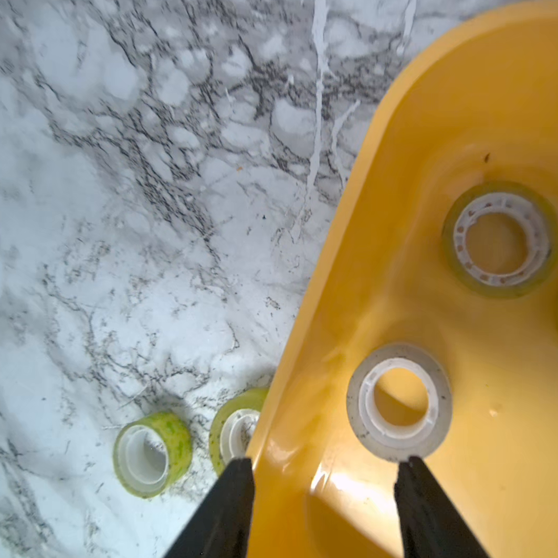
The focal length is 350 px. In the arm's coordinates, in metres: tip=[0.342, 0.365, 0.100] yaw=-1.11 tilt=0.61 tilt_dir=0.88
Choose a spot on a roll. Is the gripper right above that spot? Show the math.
Roll: pixel (391, 442)
Spot straight below the gripper: (368, 418)
Gap right in the picture ≈ 0.010 m
Gap up in the picture ≈ -0.008 m
Picture right, in the arm's axes = (cos(yaw), sin(yaw)) = (cos(-1.11), sin(-1.11)) = (0.445, -0.896)
Picture up, in the arm's axes = (-sin(yaw), cos(yaw)) = (0.896, 0.445)
Move = gap right × picture right + gap up × picture up = 0.010 × (0.445, -0.896) + (-0.008) × (0.896, 0.445) = (-0.003, -0.013) m
New position = tip + move = (0.342, 0.365) + (-0.003, -0.013) = (0.339, 0.352) m
Distance to move = √((-0.003)² + (-0.013)²) = 0.013 m
Lined up (within 0.02 m)? 0.013 < 0.02, so yes
